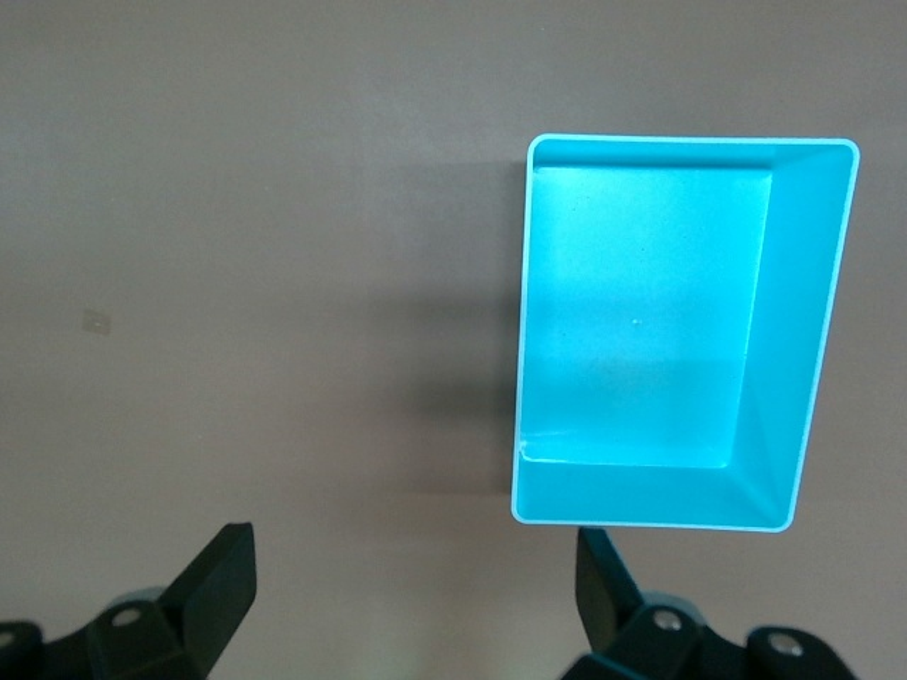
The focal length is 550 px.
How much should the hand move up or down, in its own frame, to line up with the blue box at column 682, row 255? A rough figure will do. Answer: Up 10 centimetres.
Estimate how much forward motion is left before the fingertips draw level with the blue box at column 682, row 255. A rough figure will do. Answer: 36 centimetres.
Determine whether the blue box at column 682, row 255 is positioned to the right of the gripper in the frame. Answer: Yes.
